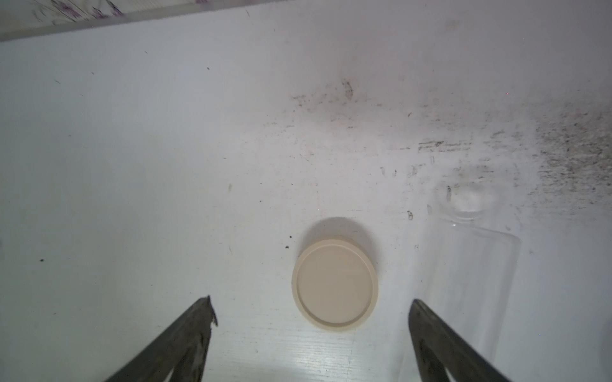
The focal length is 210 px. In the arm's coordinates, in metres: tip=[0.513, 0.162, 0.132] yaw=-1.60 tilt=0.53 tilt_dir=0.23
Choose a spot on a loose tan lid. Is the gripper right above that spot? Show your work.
Loose tan lid: at (334, 284)
Going straight down, the gripper lands at: (326, 253)
Error right in the image ~ 0.008 m
Error up in the image ~ -0.027 m
Image right, in the arm's axes = (cos(yaw), sin(yaw)) = (cos(-1.60), sin(-1.60)) = (-0.029, -1.000)
Image up, in the arm's axes = (-sin(yaw), cos(yaw)) = (1.000, -0.029)
Move = error right * image right + error up * image up = 0.008 * (-0.029, -1.000) + (-0.027) * (1.000, -0.029) = (-0.027, -0.007) m
New position = tip + move = (0.513, 0.162) + (-0.027, -0.007) = (0.486, 0.155) m
Length of the move = sqrt((-0.027)**2 + (-0.007)**2) = 0.028 m
Lined up (within 0.02 m)? 0.028 >= 0.02, so no
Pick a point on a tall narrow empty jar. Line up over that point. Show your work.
Tall narrow empty jar: at (470, 264)
Going straight down, the gripper lands at: (326, 253)
Error right in the image ~ 0.131 m
Error up in the image ~ -0.008 m
Image right, in the arm's axes = (cos(yaw), sin(yaw)) = (cos(-1.60), sin(-1.60)) = (-0.029, -1.000)
Image up, in the arm's axes = (-sin(yaw), cos(yaw)) = (1.000, -0.029)
Move = error right * image right + error up * image up = 0.131 * (-0.029, -1.000) + (-0.008) * (1.000, -0.029) = (-0.012, -0.131) m
New position = tip + move = (0.513, 0.162) + (-0.012, -0.131) = (0.501, 0.031) m
Length of the move = sqrt((-0.012)**2 + (-0.131)**2) = 0.132 m
Already lined up (within 0.02 m)? 0.132 >= 0.02, so no
